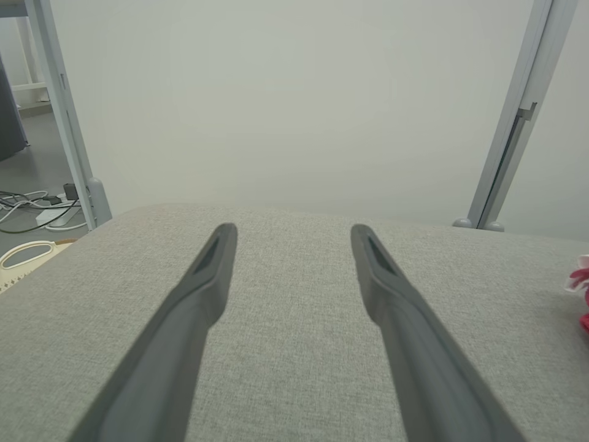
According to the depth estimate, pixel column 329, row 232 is 386 millimetres from the camera.
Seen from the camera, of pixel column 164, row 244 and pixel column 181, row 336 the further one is pixel column 164, row 244.
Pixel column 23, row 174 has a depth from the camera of 1473 millimetres.
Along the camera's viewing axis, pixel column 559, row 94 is 524 millimetres out.
